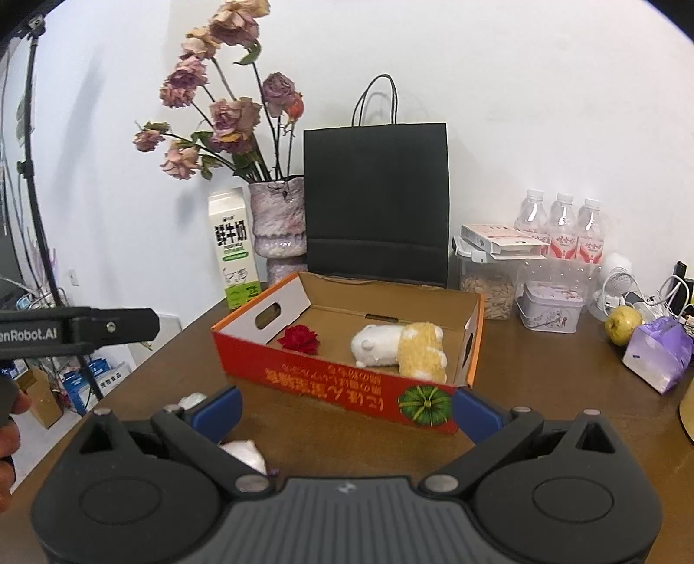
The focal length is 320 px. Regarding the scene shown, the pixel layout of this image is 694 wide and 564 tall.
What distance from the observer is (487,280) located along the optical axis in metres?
0.496

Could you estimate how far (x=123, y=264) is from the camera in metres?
0.941

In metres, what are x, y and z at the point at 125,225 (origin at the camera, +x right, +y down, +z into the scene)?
(-0.745, -0.289, 0.857)

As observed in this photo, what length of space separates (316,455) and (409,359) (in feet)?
0.492

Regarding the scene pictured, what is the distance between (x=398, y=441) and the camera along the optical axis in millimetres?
315

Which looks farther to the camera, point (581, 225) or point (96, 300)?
point (96, 300)

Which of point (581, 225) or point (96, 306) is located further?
point (96, 306)

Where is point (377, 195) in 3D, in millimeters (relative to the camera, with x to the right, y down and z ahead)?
(46, -191, 501)

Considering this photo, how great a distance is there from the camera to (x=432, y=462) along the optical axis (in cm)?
28.6

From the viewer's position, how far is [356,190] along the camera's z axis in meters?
0.509

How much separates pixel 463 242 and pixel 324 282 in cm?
25.5

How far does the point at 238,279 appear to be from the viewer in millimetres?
601

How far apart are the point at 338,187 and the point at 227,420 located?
0.480 m

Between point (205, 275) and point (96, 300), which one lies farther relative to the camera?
point (96, 300)

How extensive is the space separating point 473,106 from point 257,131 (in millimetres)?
428

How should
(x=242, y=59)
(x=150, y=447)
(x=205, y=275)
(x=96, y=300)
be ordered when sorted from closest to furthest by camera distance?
1. (x=150, y=447)
2. (x=242, y=59)
3. (x=205, y=275)
4. (x=96, y=300)

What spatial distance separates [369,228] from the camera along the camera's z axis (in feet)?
1.741

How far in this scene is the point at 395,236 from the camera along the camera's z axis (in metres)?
0.520

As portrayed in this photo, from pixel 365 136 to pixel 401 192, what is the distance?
111mm

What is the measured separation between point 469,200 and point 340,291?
0.300m

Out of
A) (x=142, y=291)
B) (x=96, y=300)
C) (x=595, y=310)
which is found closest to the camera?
(x=595, y=310)

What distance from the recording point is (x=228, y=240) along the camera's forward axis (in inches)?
22.21

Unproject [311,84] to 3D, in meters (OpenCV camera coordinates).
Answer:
(-0.076, -0.462, 0.533)
